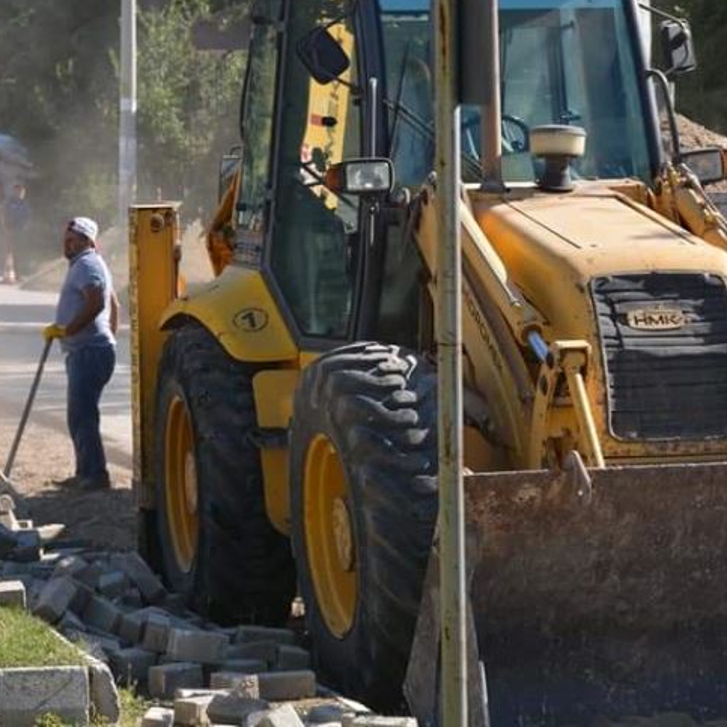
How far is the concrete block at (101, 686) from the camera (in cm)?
1503.1
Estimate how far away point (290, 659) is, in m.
17.42
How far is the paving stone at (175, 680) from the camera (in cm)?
1668.7
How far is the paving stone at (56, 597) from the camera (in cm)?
1860.9
